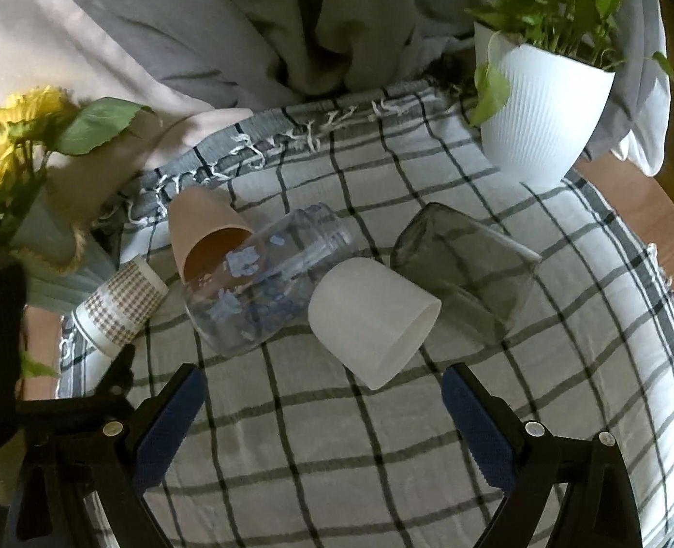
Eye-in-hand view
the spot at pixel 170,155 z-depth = 33 centimetres
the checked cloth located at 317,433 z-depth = 19 centimetres
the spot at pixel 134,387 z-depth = 23 centimetres
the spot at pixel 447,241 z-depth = 18 centimetres
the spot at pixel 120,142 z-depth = 27 centimetres
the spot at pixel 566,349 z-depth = 18 centimetres
